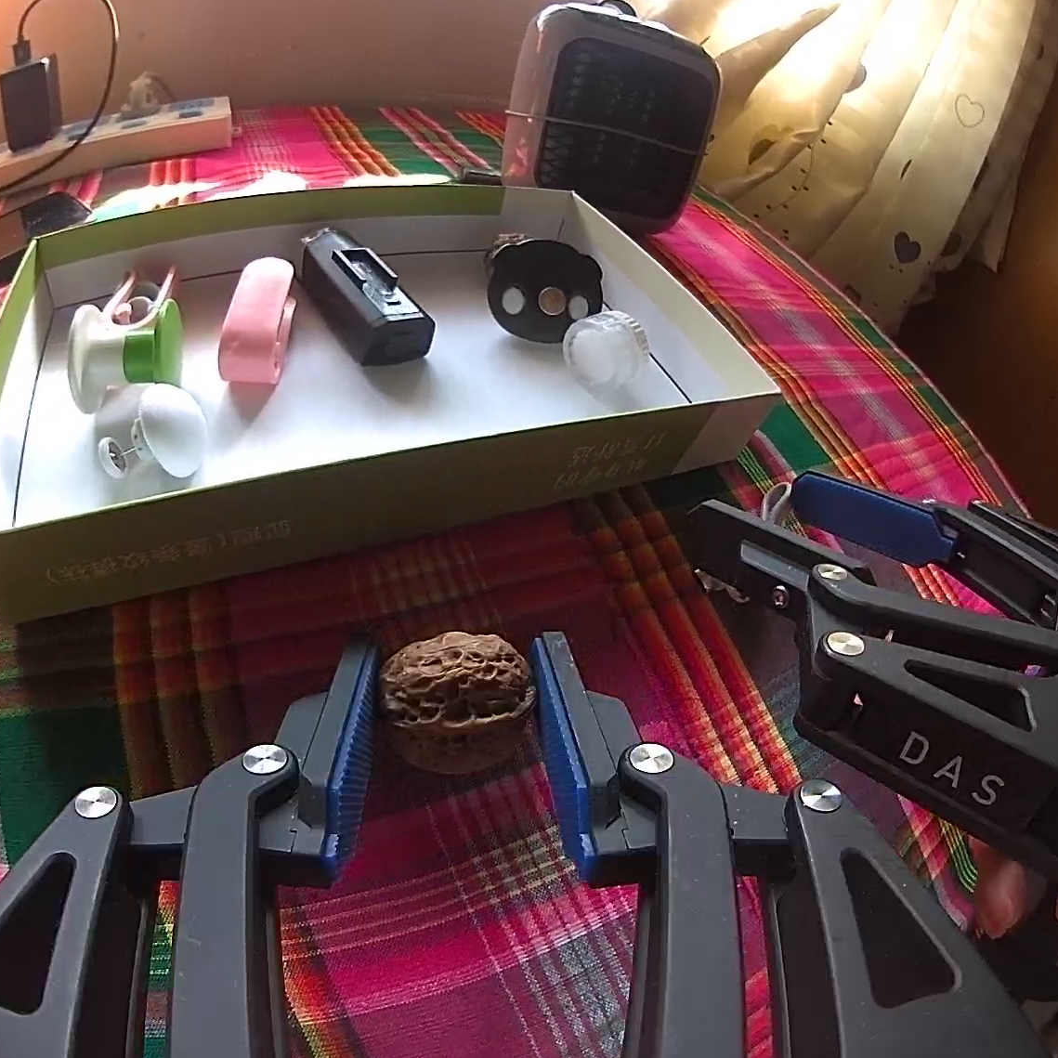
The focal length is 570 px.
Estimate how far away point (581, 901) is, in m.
0.100
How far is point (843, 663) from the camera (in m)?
0.073
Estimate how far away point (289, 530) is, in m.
0.125
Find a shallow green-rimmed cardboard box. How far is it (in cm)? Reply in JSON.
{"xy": [369, 487], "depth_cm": 12.3}
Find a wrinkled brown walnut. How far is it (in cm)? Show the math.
Pixel: (456, 692)
Endpoints: (389, 725), (529, 680)
Span in pixels = √((529 − 389)² + (725 − 680)²) = 147 px
True span ≈ 2.8 cm
Distance = focal length × true span ÷ span in pixels = 570 × 2.8 ÷ 147 = 10.9 cm
